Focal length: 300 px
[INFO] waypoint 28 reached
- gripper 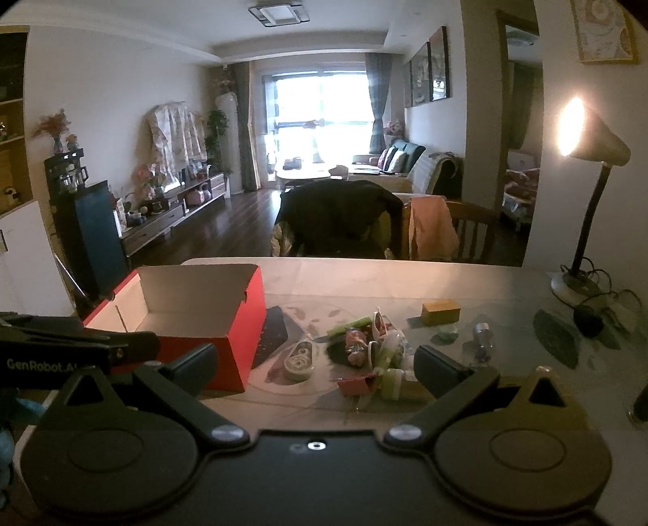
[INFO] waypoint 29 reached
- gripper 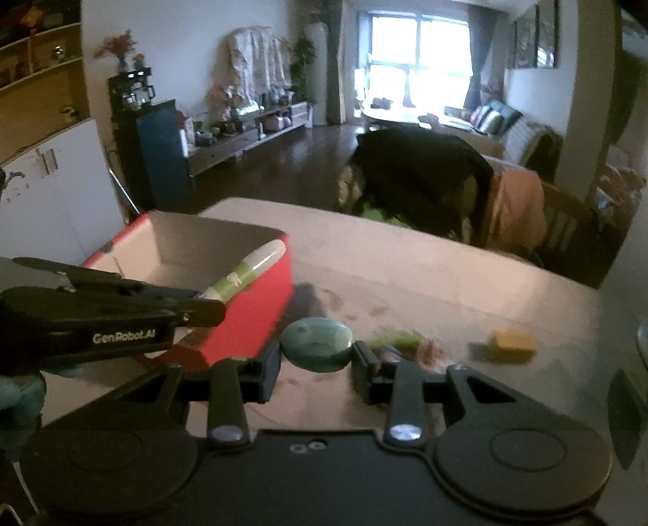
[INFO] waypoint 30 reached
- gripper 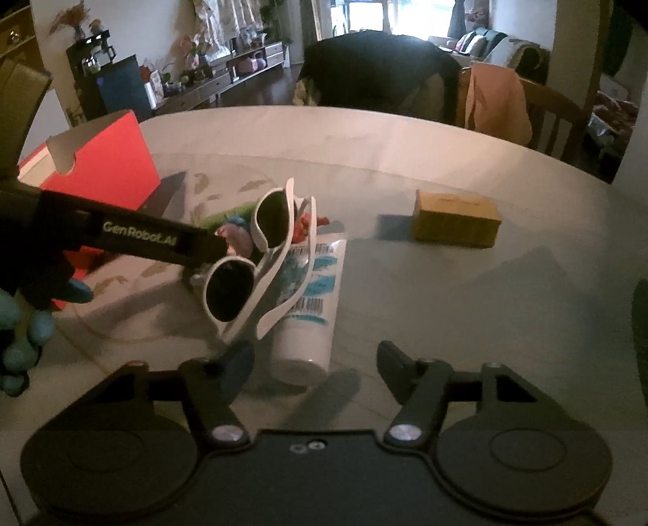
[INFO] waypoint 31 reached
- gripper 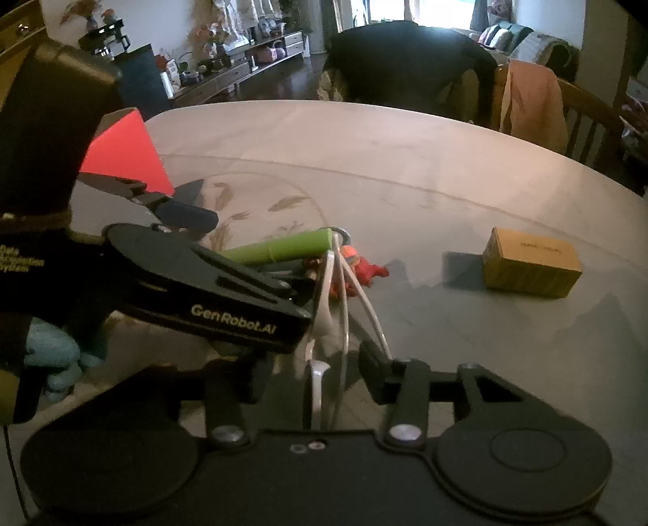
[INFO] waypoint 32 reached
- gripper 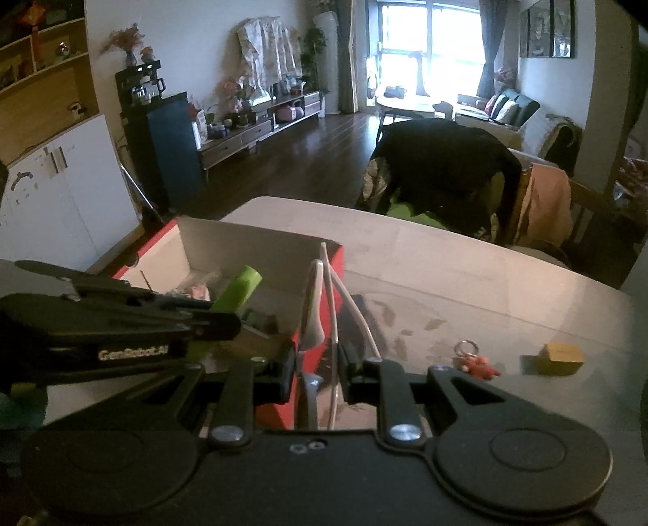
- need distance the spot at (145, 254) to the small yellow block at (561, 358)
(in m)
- 0.597 metres.
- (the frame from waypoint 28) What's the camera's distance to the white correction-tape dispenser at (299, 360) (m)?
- 0.451 metres.
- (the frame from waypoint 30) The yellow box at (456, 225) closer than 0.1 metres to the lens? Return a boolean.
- False
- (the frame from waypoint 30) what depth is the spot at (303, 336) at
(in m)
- 0.155 metres.
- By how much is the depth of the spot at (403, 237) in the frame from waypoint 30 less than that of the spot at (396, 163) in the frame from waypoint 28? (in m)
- 2.776 metres.
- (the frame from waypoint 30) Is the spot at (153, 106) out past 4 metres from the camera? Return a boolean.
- False
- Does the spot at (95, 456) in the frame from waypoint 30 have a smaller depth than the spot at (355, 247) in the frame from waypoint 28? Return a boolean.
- True
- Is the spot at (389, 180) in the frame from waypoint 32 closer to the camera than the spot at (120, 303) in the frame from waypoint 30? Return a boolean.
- False
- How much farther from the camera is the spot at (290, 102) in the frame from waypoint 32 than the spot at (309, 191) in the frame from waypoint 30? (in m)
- 3.057 metres.
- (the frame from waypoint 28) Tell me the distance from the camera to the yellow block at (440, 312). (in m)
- 0.518 metres.
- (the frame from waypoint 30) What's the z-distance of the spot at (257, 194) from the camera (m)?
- 0.294 metres.
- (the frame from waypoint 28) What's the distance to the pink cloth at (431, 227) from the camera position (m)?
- 1.207 metres.
